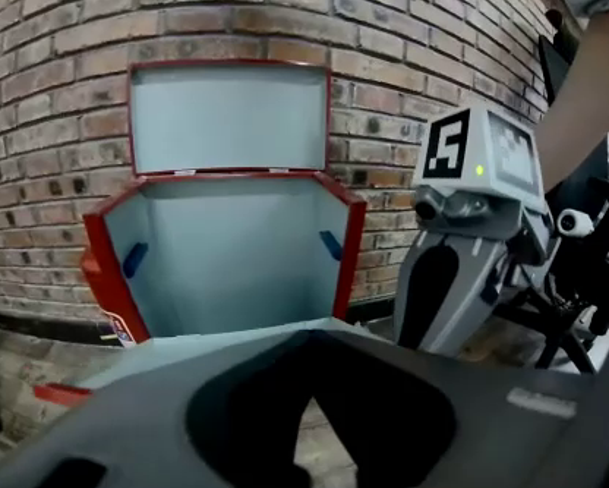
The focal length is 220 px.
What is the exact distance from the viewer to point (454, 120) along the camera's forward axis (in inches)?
5.20

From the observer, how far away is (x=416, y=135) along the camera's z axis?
46.3cm

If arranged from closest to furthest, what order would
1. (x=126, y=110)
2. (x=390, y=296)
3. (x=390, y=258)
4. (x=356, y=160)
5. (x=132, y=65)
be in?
(x=132, y=65), (x=126, y=110), (x=356, y=160), (x=390, y=258), (x=390, y=296)

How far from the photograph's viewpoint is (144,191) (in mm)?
337

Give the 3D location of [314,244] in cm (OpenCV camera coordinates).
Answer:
(2.1, 0.0, 48.4)

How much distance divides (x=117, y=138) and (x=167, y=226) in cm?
19.9

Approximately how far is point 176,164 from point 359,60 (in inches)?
16.02

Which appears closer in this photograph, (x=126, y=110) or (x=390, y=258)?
(x=126, y=110)

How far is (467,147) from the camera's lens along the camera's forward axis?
120mm

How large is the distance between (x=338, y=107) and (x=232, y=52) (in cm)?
22.9

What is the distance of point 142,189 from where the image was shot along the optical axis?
334mm

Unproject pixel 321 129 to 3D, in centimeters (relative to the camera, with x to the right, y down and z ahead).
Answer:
(3.3, -21.8, 38.8)

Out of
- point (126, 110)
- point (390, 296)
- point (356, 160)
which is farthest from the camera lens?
point (390, 296)

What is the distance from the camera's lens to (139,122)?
11.77 inches

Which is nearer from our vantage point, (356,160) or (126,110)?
(126,110)

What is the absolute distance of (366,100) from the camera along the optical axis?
397 millimetres

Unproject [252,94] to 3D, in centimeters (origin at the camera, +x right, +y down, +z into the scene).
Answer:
(-9.2, -26.4, 33.4)

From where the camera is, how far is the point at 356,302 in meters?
0.71

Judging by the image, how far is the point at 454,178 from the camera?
134 mm

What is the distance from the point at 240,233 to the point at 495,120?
419mm

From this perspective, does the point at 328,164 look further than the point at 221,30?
Yes

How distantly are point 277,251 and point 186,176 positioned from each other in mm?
236

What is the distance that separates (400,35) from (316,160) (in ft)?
1.12
